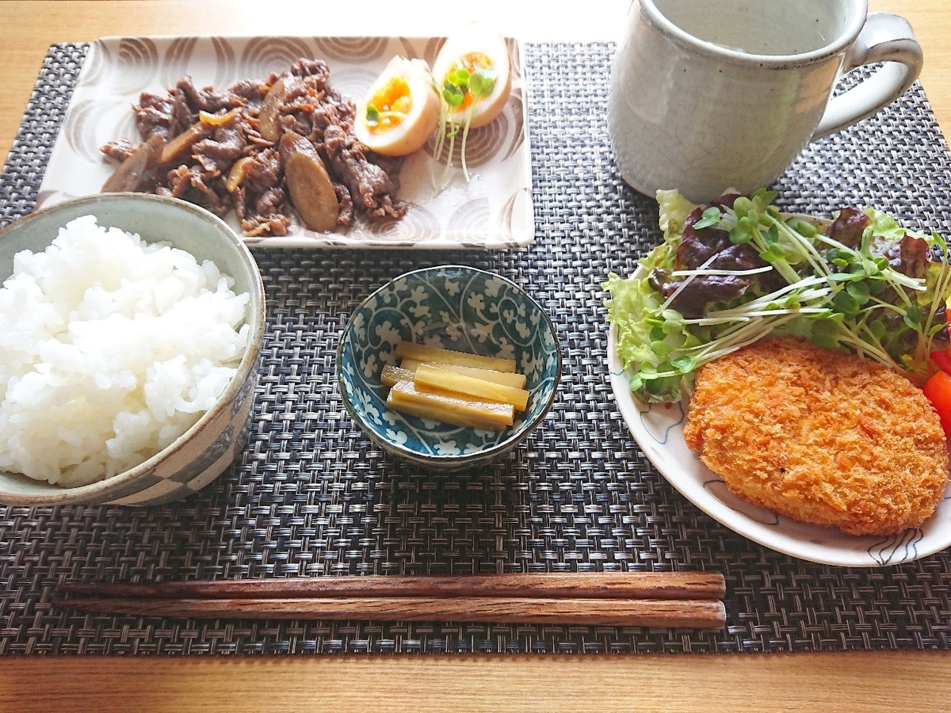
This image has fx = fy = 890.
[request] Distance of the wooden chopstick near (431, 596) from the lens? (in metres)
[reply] Roughly 0.305m from the viewpoint.
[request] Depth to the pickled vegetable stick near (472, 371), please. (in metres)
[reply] I'd say 0.341m.
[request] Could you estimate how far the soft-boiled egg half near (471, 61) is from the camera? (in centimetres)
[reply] Its depth is about 42.0cm.
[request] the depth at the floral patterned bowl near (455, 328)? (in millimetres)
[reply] The floral patterned bowl near (455, 328) sits about 360mm away.
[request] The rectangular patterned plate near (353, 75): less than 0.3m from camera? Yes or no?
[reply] no
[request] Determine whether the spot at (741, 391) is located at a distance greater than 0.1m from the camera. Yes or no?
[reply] yes
